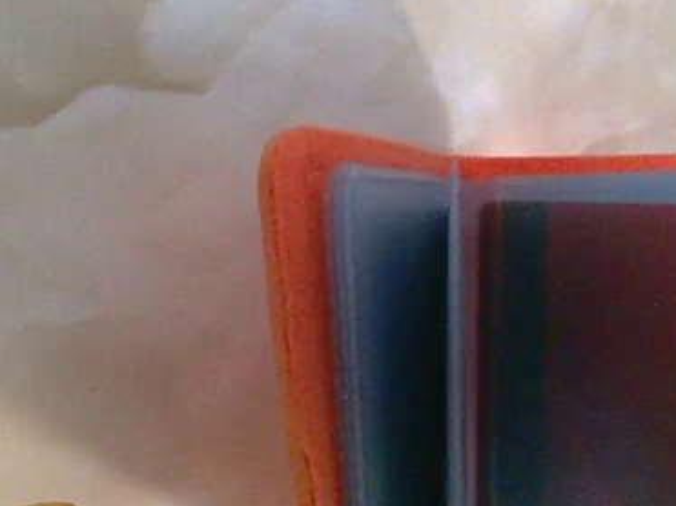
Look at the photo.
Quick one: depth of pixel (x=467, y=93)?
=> approximately 0.141 m
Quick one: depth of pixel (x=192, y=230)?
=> approximately 0.116 m
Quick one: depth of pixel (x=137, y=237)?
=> approximately 0.111 m
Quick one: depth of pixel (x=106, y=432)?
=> approximately 0.111 m
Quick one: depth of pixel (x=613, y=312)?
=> approximately 0.092 m
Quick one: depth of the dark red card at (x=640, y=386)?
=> approximately 0.090 m
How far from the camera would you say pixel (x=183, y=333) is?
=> approximately 0.116 m
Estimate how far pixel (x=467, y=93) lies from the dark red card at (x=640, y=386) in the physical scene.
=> approximately 0.072 m
